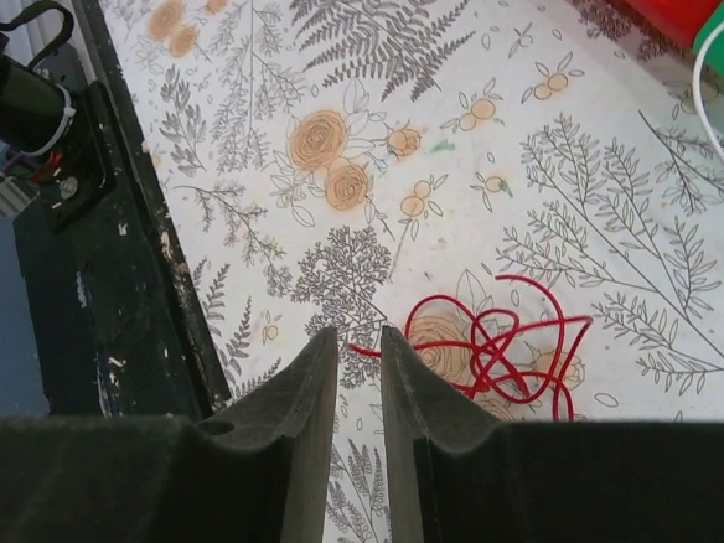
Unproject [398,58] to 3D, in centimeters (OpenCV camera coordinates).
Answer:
(2.1, -12.3, 28.1)

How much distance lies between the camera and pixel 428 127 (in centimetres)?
26.0

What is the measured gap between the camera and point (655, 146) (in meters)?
0.208

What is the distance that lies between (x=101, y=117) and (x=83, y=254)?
126 mm

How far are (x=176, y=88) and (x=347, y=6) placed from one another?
0.476 feet

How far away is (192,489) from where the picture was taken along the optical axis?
0.108ft

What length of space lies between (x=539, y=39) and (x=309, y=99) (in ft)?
0.446

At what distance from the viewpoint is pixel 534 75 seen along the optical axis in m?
0.241

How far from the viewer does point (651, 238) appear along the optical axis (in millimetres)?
198

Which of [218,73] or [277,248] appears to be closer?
[277,248]

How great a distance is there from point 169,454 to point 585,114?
24.1cm

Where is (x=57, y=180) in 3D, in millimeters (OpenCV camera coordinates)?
(-248, -74, 394)

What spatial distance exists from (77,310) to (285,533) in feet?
1.133

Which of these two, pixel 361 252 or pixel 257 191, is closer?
pixel 361 252

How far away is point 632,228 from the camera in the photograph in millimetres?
202

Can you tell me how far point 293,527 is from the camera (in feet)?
0.202

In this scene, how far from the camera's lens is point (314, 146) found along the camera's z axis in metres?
0.291

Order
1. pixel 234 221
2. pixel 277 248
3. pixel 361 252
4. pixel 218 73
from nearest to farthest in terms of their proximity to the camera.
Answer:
1. pixel 361 252
2. pixel 277 248
3. pixel 234 221
4. pixel 218 73

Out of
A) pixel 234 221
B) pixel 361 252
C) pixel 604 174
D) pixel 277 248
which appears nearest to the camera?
pixel 604 174

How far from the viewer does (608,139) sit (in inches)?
8.55

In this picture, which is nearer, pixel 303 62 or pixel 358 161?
pixel 358 161

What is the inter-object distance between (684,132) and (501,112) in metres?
0.080

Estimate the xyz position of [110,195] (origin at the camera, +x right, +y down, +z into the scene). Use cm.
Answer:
(-19.3, -5.9, 37.3)
